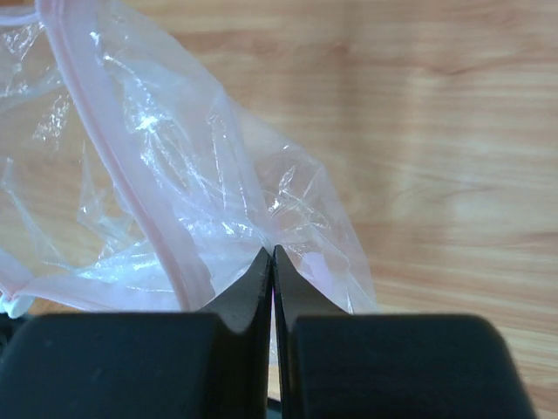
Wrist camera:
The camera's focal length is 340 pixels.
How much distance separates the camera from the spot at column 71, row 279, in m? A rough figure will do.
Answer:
0.32
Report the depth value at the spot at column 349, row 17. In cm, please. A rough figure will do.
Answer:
20
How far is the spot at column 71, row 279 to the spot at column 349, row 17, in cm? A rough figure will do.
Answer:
32
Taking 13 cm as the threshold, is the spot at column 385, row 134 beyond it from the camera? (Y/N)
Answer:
Y
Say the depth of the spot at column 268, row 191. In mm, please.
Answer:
232
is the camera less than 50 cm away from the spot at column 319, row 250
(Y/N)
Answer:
Y
